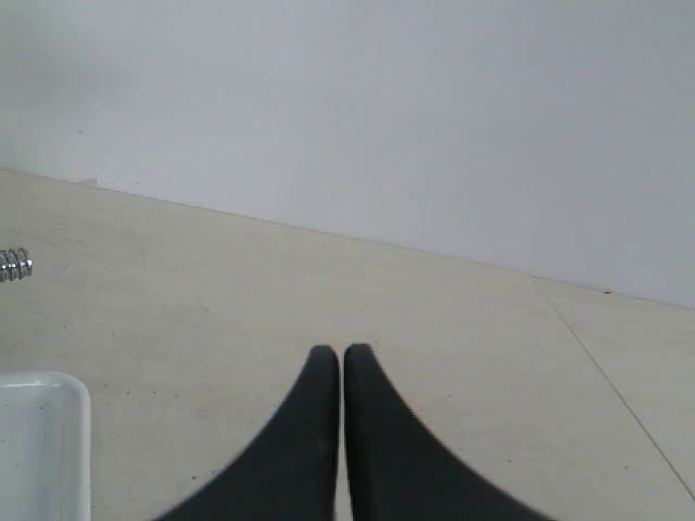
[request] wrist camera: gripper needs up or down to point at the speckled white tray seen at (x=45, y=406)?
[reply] down
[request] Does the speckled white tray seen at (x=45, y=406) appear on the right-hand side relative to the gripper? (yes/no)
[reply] no
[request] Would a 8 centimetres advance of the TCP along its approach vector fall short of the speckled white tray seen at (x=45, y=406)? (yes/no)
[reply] yes
